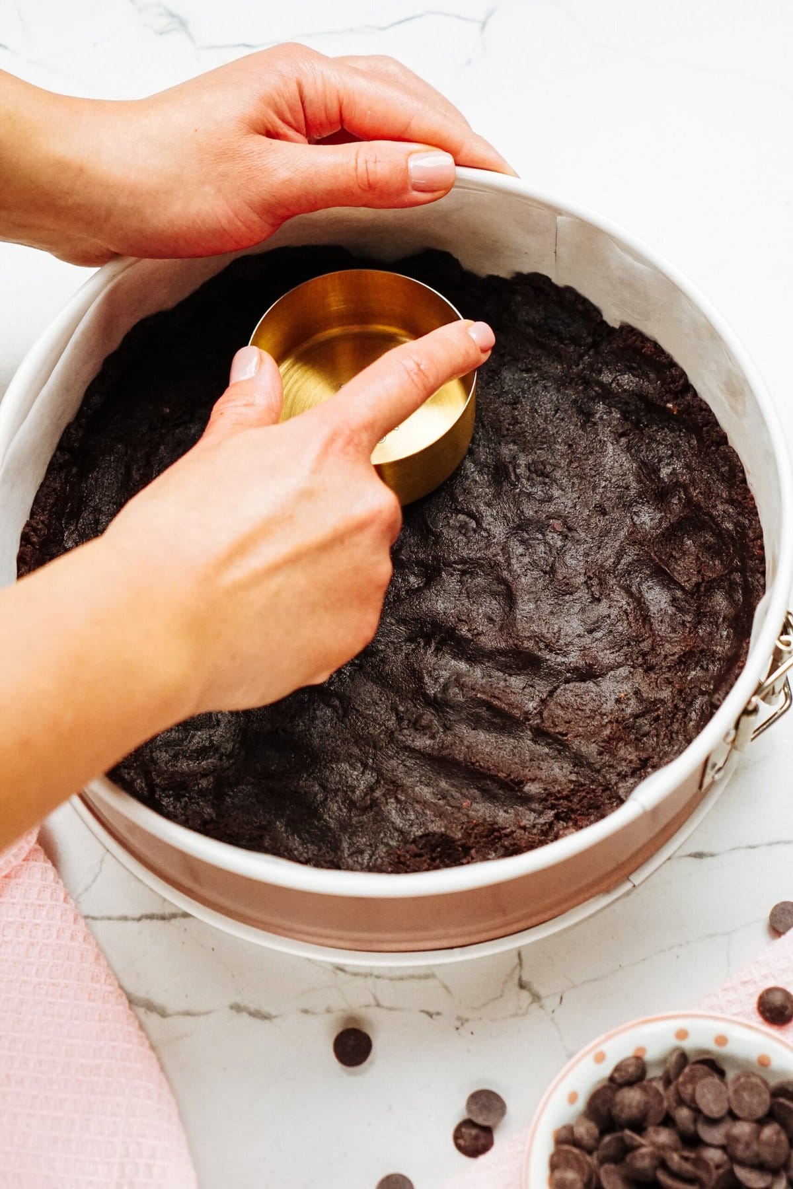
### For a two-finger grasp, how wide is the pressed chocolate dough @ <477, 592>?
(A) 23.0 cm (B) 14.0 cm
A

